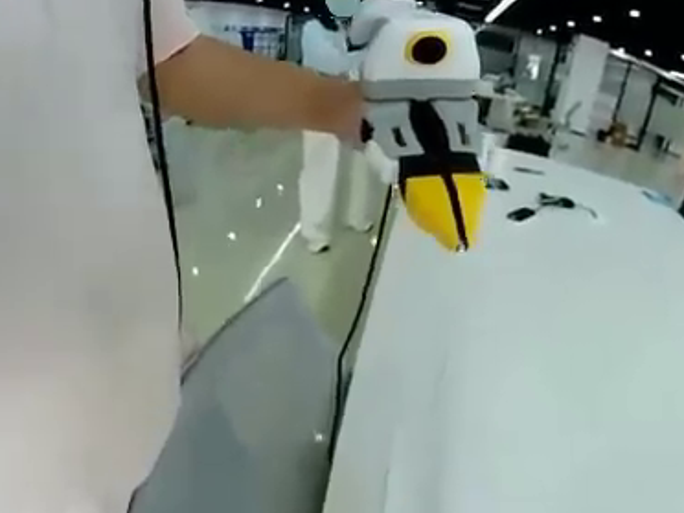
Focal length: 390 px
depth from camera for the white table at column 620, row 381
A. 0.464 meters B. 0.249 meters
A.
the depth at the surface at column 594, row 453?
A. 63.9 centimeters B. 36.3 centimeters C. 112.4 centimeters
B.
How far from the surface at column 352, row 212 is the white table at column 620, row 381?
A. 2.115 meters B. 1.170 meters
A.
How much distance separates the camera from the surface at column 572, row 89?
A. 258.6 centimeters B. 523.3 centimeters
B.
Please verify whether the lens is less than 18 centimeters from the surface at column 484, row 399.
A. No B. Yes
A.
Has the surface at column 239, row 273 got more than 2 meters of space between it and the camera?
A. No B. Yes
B.
